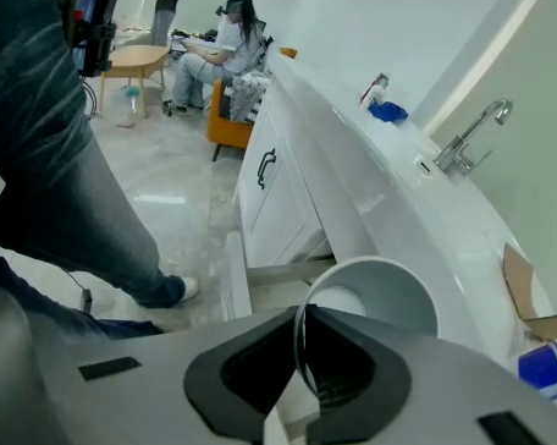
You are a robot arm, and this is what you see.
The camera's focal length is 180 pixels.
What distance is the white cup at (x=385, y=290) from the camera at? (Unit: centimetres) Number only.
11.3
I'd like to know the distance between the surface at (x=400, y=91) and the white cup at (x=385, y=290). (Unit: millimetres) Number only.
851
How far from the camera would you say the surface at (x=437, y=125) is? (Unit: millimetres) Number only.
547
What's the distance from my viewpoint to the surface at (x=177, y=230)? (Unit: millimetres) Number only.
877
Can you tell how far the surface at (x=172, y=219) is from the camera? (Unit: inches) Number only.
35.3
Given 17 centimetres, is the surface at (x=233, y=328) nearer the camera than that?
Yes.
